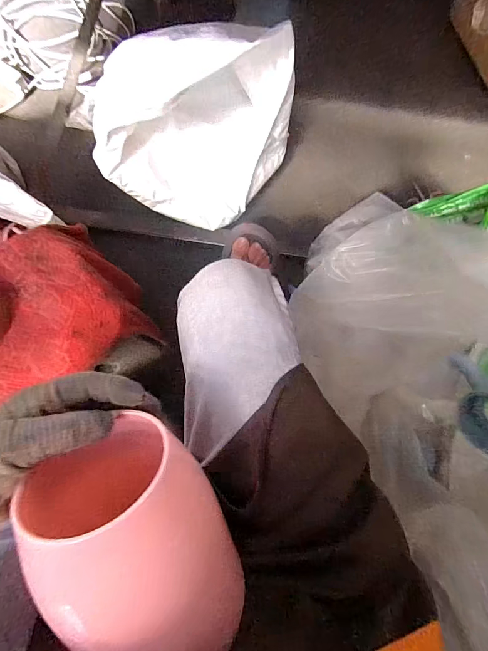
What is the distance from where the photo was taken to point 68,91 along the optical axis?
0.851 m

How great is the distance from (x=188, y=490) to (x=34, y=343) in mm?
279

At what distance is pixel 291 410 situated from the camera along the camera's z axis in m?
0.323

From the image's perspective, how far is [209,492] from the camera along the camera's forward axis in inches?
11.53

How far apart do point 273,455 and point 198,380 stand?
95 millimetres

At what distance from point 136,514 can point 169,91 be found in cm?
58.1

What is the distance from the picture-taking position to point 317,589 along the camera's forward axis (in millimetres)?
308

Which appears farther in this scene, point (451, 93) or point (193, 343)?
point (451, 93)

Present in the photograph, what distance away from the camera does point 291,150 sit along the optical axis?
916 mm

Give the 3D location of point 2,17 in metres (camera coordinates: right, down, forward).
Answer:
(-0.689, -0.879, 1.003)

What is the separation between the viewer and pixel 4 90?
0.947 meters

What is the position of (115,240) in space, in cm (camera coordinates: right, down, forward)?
(-31.0, -20.6, 85.5)

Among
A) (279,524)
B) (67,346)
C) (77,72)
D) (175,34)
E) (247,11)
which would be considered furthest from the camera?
(247,11)

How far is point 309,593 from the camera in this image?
30.5 cm

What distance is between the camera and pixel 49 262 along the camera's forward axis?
446mm

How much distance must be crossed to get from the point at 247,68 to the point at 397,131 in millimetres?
442

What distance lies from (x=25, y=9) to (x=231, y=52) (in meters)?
0.933

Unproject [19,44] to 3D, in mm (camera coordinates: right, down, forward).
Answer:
(-627, -786, 985)

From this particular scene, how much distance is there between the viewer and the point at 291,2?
940 millimetres

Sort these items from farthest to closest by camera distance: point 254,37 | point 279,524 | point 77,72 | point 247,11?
point 247,11 > point 77,72 > point 254,37 > point 279,524

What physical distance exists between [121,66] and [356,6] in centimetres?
66.5

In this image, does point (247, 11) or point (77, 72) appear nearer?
point (77, 72)

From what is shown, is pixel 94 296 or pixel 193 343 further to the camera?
pixel 94 296
